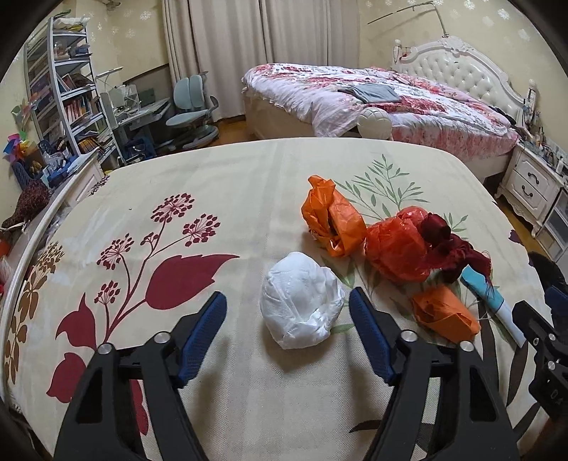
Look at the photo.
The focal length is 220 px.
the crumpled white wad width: 4.7cm.
